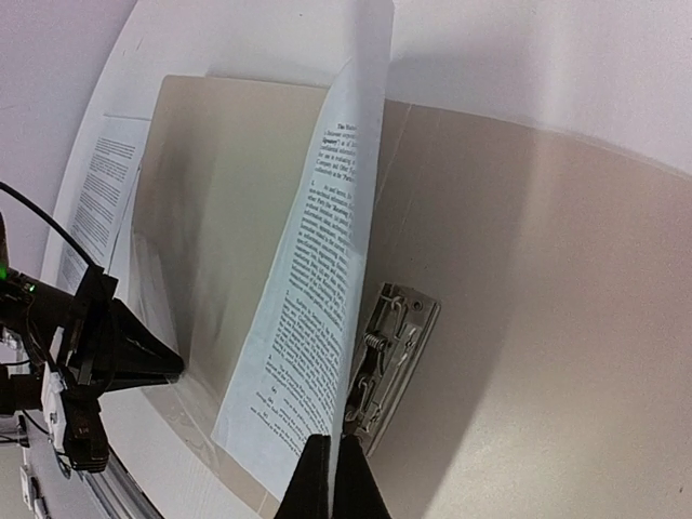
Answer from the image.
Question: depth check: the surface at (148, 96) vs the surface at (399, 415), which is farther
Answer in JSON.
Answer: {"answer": "surface at (148, 96)"}

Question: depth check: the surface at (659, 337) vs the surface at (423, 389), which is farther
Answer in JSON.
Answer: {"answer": "surface at (423, 389)"}

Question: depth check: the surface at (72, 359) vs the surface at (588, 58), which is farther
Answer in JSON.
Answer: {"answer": "surface at (72, 359)"}

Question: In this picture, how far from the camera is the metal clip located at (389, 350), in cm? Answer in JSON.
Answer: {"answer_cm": 20.1}

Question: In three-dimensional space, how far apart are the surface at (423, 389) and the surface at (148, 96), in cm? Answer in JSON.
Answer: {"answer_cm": 44.6}

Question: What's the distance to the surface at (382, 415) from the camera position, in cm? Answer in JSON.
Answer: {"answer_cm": 19.8}

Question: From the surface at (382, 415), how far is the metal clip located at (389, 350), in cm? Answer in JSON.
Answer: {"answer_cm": 3.8}

